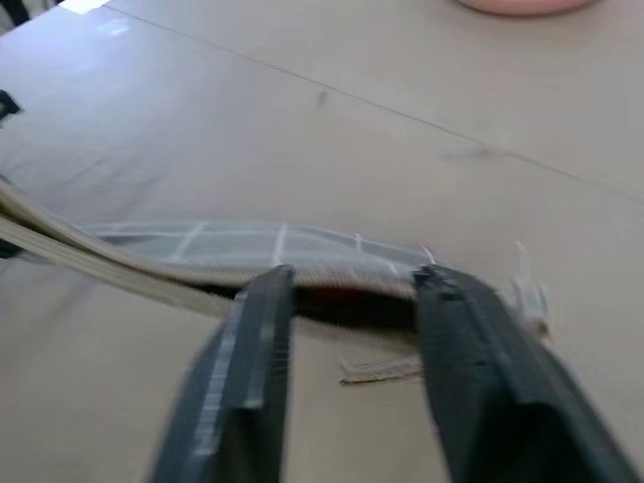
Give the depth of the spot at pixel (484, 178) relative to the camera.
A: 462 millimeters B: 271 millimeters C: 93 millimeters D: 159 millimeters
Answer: B
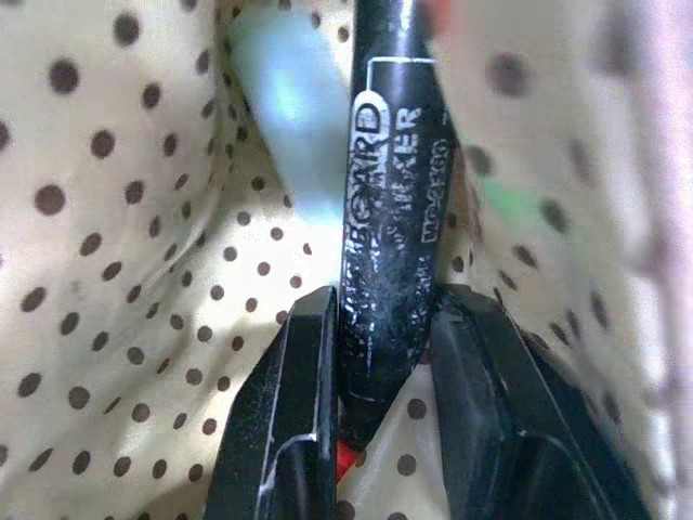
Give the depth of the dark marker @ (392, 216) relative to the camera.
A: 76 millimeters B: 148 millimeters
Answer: A
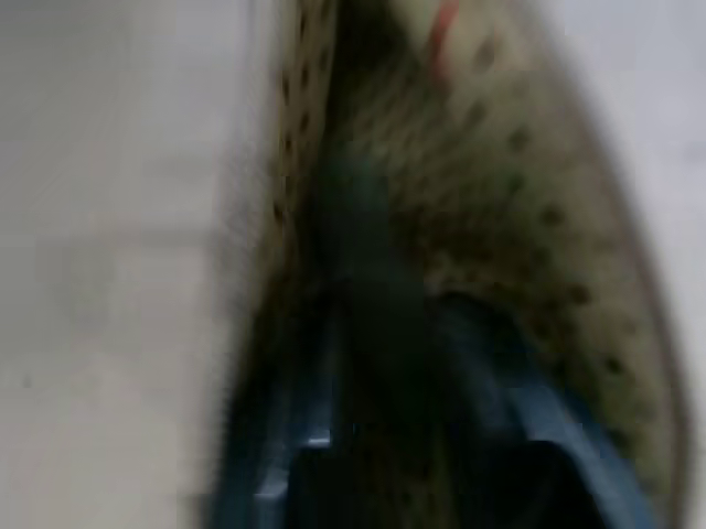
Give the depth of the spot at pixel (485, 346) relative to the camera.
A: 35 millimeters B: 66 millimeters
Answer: B
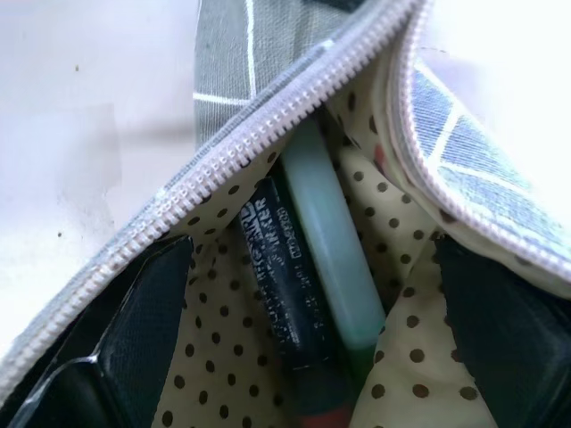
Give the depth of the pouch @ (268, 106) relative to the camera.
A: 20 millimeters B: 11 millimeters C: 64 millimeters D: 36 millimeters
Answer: C
